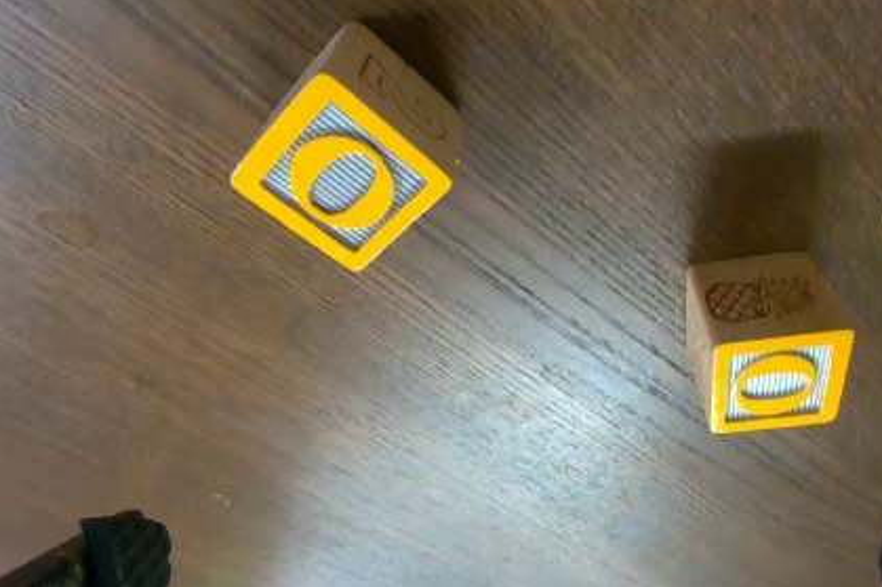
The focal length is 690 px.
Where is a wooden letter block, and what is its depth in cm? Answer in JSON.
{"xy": [767, 325], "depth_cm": 15.0}
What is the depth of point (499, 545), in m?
0.25
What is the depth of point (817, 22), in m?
0.14
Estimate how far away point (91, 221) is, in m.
0.17
